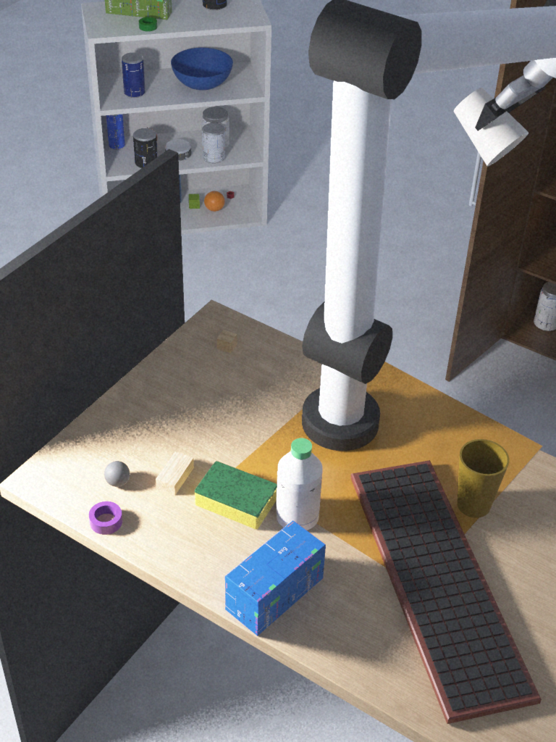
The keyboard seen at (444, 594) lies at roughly 5.2 feet from the camera.
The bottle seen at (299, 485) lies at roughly 5.3 feet from the camera.
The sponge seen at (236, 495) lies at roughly 5.6 feet from the camera.
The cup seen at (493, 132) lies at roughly 6.2 feet from the camera.
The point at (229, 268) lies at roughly 12.1 feet from the camera.
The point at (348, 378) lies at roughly 5.7 feet from the camera.
